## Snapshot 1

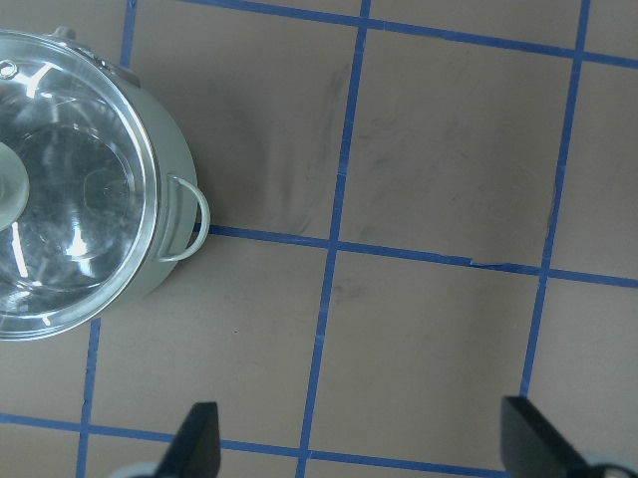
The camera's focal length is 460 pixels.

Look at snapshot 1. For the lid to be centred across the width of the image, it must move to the right.
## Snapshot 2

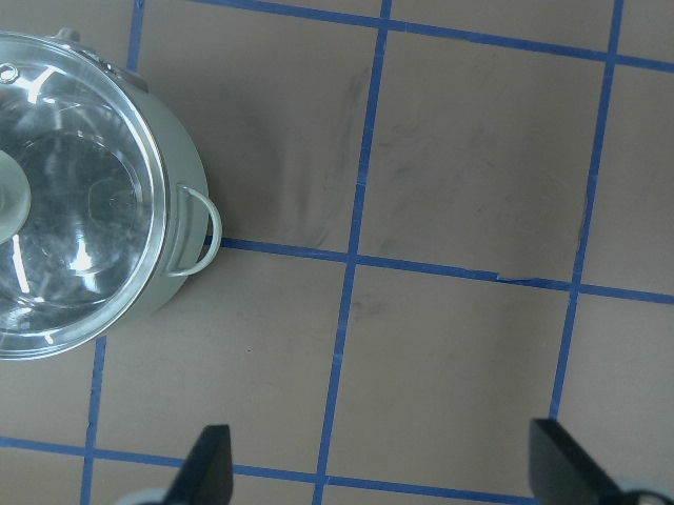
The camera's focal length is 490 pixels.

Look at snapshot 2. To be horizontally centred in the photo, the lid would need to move right.
